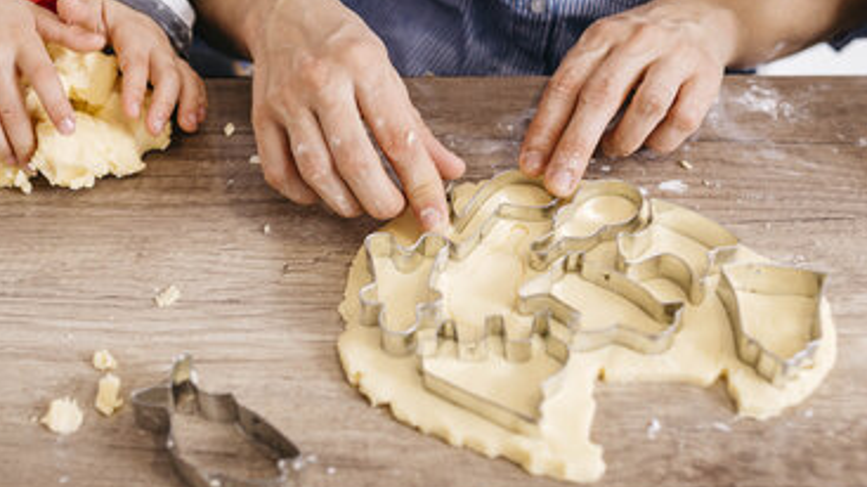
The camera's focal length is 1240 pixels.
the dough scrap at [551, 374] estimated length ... 10 inches
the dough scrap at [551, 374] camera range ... 25 inches
